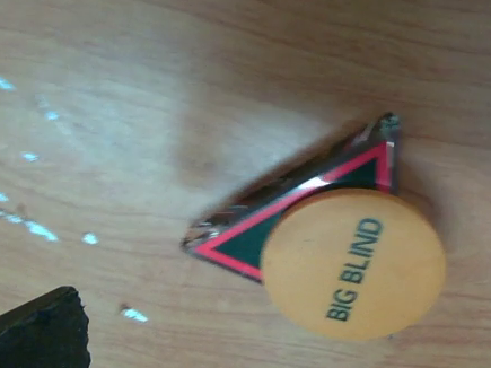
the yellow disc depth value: 11.4 centimetres
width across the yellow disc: 4.7 centimetres
